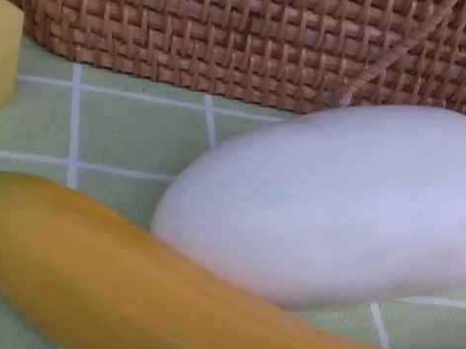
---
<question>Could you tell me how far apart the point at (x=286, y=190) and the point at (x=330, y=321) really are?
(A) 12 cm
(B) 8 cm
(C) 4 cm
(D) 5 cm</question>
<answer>(D)</answer>
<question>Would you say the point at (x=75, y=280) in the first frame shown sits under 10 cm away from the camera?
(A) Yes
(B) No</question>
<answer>(B)</answer>
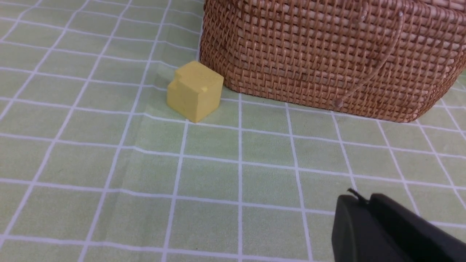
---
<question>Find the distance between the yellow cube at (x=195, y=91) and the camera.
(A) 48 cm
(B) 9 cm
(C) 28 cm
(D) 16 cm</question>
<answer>(C)</answer>
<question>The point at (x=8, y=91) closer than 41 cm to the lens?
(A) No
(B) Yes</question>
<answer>(B)</answer>
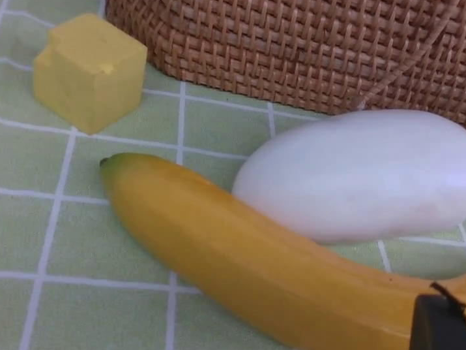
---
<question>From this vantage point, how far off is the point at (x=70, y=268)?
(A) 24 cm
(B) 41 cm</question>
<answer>(A)</answer>
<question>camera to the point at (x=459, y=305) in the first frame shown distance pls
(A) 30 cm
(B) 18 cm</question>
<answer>(A)</answer>
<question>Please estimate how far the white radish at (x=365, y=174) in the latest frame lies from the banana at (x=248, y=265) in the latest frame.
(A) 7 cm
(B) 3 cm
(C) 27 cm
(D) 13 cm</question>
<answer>(A)</answer>
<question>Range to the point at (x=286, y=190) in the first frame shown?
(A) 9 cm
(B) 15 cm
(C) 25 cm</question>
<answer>(C)</answer>
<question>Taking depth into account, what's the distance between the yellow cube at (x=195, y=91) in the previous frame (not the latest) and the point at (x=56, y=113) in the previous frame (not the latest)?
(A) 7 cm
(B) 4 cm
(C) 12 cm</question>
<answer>(C)</answer>
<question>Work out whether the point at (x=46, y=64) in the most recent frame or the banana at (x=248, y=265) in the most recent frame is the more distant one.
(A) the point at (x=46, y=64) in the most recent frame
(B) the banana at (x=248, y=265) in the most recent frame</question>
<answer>(A)</answer>
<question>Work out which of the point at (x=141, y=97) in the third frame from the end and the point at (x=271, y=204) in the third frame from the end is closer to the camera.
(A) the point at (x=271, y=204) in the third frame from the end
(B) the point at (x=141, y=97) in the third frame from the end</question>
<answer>(A)</answer>
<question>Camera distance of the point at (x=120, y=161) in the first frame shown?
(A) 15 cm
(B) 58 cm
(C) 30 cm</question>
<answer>(C)</answer>
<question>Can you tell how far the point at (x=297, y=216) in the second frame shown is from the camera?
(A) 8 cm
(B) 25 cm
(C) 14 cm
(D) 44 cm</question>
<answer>(B)</answer>
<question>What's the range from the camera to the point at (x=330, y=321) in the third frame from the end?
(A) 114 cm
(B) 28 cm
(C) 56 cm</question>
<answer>(B)</answer>
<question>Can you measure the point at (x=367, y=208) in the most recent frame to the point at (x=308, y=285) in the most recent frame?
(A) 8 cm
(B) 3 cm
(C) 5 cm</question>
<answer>(C)</answer>
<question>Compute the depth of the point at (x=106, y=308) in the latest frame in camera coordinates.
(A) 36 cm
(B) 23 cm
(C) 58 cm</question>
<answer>(B)</answer>
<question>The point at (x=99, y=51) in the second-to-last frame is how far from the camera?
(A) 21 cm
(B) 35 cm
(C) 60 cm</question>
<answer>(B)</answer>
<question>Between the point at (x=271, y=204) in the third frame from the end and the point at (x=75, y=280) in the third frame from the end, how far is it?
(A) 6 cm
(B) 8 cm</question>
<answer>(A)</answer>
